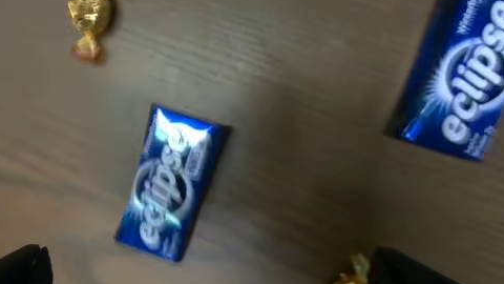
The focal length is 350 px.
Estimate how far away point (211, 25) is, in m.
0.184
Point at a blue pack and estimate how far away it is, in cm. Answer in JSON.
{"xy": [171, 184], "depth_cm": 17.9}
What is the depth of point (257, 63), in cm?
18.2
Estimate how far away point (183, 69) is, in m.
0.187
